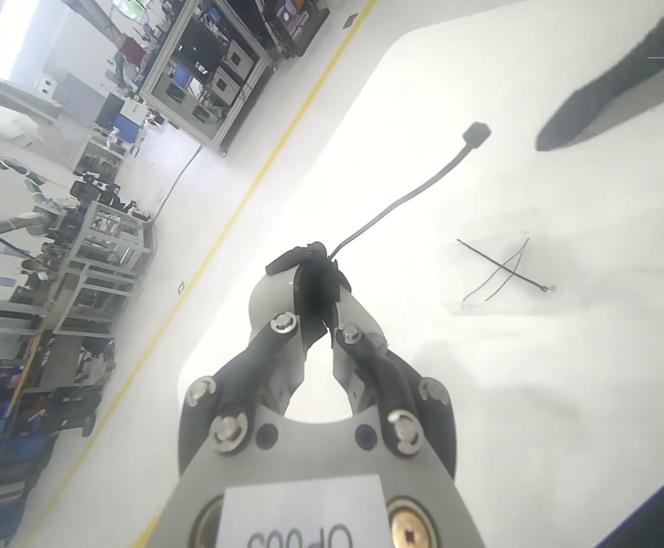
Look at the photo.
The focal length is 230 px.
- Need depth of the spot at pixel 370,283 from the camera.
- 35.4 centimeters
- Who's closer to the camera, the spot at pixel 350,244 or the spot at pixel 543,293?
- the spot at pixel 543,293
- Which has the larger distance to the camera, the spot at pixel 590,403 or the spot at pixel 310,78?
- the spot at pixel 310,78
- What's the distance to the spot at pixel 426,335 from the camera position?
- 28.4 centimeters
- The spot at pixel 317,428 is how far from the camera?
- 6.2 centimeters
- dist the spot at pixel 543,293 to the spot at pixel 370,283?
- 19.1 centimeters
